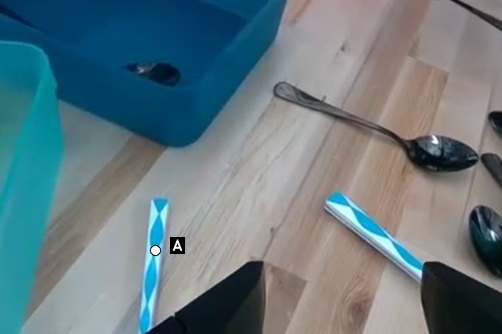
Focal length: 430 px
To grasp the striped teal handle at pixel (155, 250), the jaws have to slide left.
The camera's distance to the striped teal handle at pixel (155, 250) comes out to 263 millimeters.
